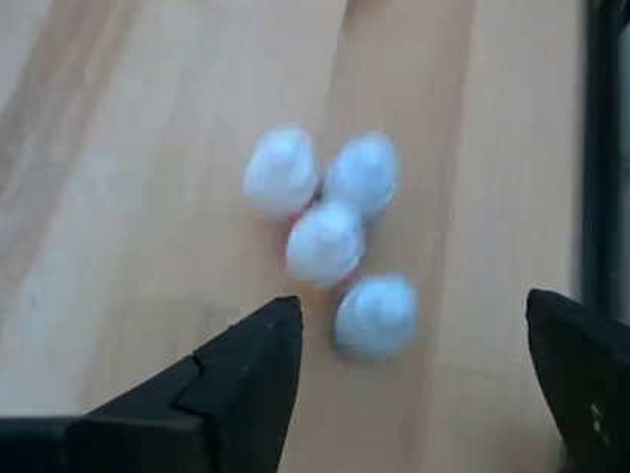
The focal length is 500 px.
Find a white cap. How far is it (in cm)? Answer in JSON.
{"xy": [377, 318], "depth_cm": 10.2}
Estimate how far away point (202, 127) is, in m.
0.155
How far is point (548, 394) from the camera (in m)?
0.097
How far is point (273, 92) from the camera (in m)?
0.162
